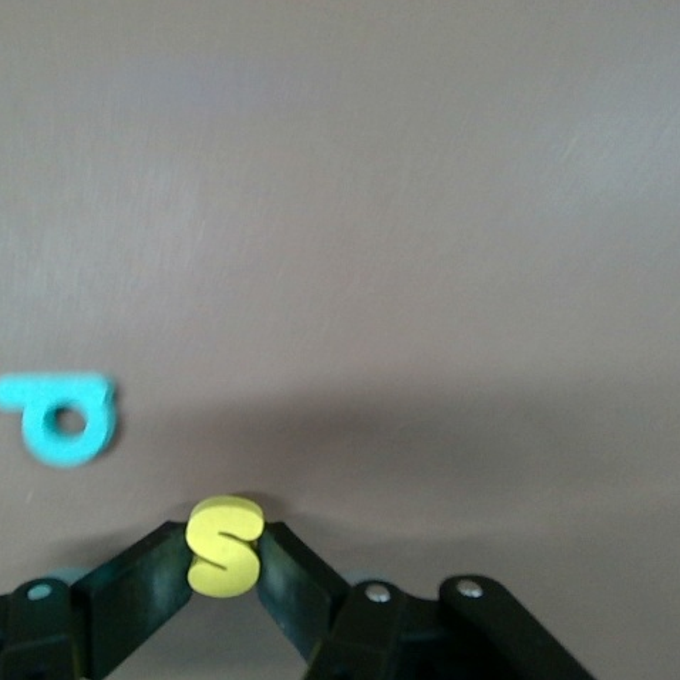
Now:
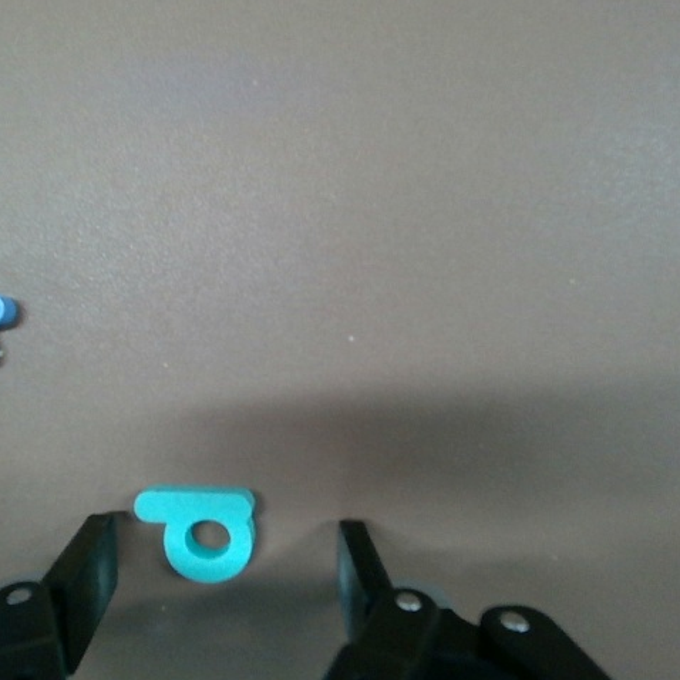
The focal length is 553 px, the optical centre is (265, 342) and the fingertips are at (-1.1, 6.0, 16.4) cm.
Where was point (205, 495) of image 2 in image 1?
[64, 379]
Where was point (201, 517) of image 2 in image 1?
[58, 399]
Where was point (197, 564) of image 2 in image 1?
[52, 446]
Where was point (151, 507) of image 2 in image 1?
[9, 392]
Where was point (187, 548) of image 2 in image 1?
[43, 432]
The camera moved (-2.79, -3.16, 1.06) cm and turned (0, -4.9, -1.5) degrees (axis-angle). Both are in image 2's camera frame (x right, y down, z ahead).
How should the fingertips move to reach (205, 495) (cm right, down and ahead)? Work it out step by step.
In image 1: (64, 379)
Lens distortion: small
Corrected for the turn = (64, 379) rotated by (0, 4.9, 1.5) degrees = (115, 373)
Disparity in y = 373 - 495 = -122 px
Pixels from centre = 373 - 342 = 31 px
Depth = (focal length × move down - pixels from centre × move ahead) / disparity = (553 × (-3.16) - 31 × 1.06) / (-122) = (-1747.48 - 32.86) / (-122) = -1780.34 / (-122) = 14.6 cm
Right of the camera = (x - centre x) × depth / focal length = (205 - 265) × 14.6 / 553 = -1.6 cm
Down from the camera = (y - centre y) × depth / focal length = (495 - 342) × 14.6 / 553 = 4.0 cm
Offset = (right, down, depth) - fingertips = (-1.6, 4.0, 14.6) - (-1.1, 6.0, 16.4) = (-0.5, -2.0, -1.8) cm
Would closing now pinch that exact spot? no
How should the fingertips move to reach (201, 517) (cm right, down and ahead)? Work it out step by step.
In image 1: (58, 399)
Lens distortion: small
Corrected for the turn = (58, 399) rotated by (0, 4.9, 1.5) degrees = (109, 393)
Disparity in y = 393 - 517 = -124 px
Pixels from centre = 393 - 342 = 51 px
Depth = (focal length × move down - pixels from centre × move ahead) / disparity = (553 × (-3.16) - 51 × 1.06) / (-124) = (-1747.48 - 54.06) / (-124) = -1801.54 / (-124) = 14.5 cm
Right of the camera = (x - centre x) × depth / focal length = (201 - 265) × 14.5 / 553 = -1.7 cm
Down from the camera = (y - centre y) × depth / focal length = (517 - 342) × 14.5 / 553 = 4.6 cm
Offset = (right, down, depth) - fingertips = (-1.7, 4.6, 14.5) - (-1.1, 6.0, 16.4) = (-0.6, -1.4, -1.9) cm
Would closing now pinch that exact spot? maybe
